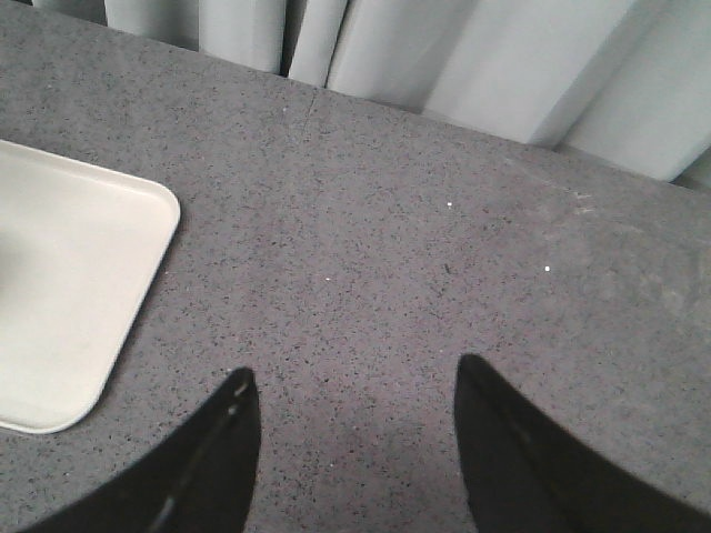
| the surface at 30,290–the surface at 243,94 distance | 280 millimeters |
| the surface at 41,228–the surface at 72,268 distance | 47 millimeters |
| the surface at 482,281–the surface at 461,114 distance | 222 millimeters |
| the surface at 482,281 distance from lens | 511 millimeters |
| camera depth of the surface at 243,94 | 573 millimeters |
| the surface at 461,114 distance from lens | 632 millimeters |
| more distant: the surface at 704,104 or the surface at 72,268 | The surface at 704,104 |
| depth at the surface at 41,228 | 449 millimeters |
